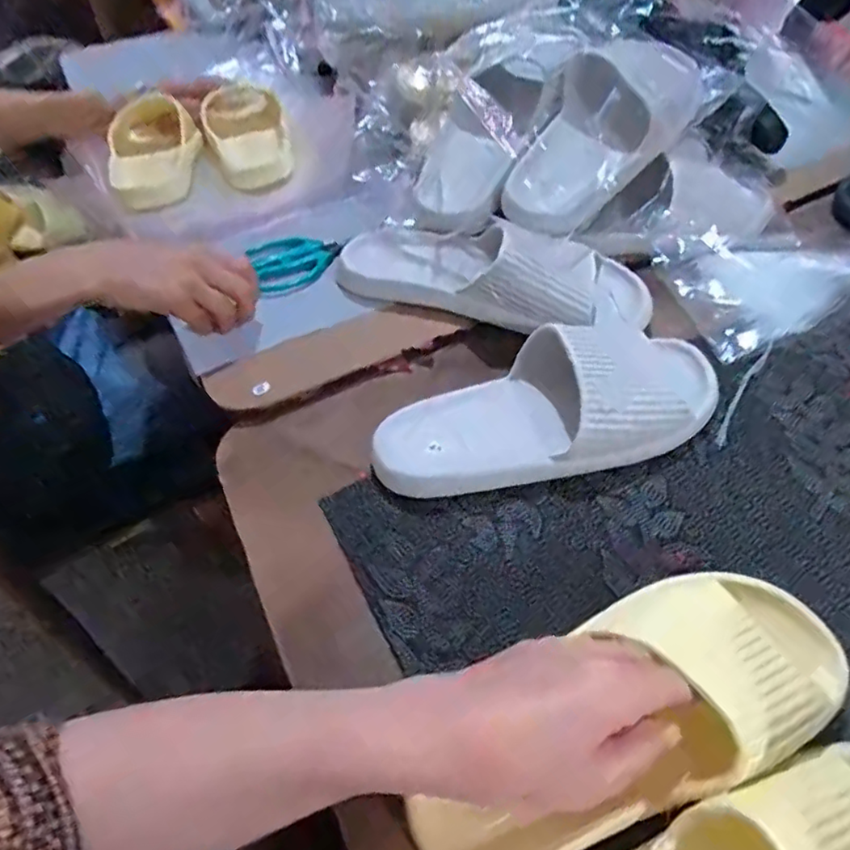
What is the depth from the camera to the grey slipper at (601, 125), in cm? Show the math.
Opposite edges: (656, 41), (554, 235)
Physical span across the view ≈ 21.0 cm
Span in pixels = √((656 - 554)² + (235 - 41)²) = 219 px
Focal length ≈ 630 px
Distance = focal length × physical span / span in pixels = 630 × 21.0 / 219 = 60.4 cm
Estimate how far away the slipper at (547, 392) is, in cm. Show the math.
Opposite edges: (372, 464), (711, 364)
Physical span across the view ≈ 26.7 cm
Span in pixels = √((711 - 372)² + (464 - 364)²) = 353 px
Distance = focal length × physical span / span in pixels = 630 × 26.7 / 353 = 47.7 cm
